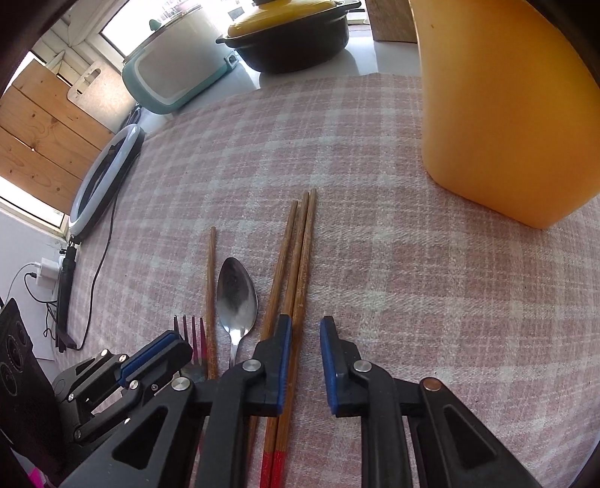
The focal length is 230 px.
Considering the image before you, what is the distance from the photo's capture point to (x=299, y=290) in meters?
0.134

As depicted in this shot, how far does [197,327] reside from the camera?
153 mm

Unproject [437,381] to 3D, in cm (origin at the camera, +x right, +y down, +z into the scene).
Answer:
(5.0, 4.4, 6.6)

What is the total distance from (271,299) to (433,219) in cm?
11.1

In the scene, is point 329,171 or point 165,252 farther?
point 165,252

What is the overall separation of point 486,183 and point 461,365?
0.334 ft

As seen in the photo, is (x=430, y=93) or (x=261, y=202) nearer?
(x=430, y=93)

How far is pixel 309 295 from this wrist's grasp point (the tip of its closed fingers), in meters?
0.017

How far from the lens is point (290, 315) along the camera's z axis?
0.431 feet

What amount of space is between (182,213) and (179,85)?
9.87 inches

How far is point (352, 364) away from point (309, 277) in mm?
67

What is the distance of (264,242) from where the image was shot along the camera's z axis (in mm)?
155

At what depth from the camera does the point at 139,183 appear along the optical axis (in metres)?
0.248

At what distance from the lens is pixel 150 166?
0.249 m

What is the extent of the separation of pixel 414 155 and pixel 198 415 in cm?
19.1

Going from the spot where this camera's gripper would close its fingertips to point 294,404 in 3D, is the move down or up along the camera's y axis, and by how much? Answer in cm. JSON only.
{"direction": "down", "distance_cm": 4.9}

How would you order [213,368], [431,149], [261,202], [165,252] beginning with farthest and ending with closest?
[165,252], [261,202], [213,368], [431,149]

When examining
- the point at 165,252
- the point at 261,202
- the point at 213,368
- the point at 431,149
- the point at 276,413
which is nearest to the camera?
the point at 276,413

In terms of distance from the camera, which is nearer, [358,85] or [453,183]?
[453,183]

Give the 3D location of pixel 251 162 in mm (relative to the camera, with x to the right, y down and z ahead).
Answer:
(-44, -85, 182)

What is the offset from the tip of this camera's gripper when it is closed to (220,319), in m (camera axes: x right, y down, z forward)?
(-0.055, 0.002, 0.013)

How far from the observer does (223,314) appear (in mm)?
142

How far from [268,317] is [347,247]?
6.3 cm

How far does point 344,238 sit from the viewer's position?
13.8cm

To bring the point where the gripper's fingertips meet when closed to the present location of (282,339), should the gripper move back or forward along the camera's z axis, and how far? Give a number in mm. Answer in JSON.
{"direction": "back", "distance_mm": 30}

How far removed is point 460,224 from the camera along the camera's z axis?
0.117 metres

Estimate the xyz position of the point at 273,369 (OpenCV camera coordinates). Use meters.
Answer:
(-0.011, 0.041, 0.080)
